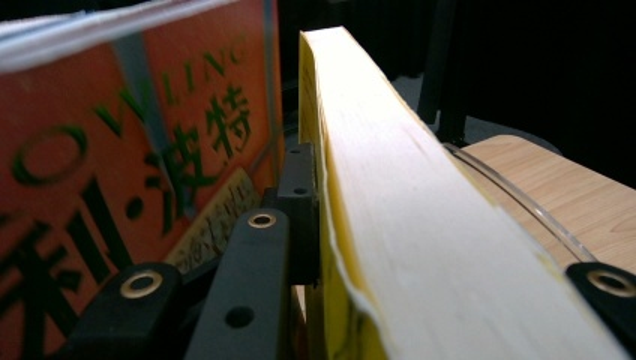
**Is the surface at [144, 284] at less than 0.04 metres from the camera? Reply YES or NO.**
NO

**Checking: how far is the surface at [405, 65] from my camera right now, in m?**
2.405

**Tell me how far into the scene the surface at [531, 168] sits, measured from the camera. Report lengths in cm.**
40.0

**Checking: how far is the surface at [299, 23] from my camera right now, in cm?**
143.3

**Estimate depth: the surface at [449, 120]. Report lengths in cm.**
134.5

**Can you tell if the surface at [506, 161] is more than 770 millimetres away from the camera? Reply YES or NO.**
NO

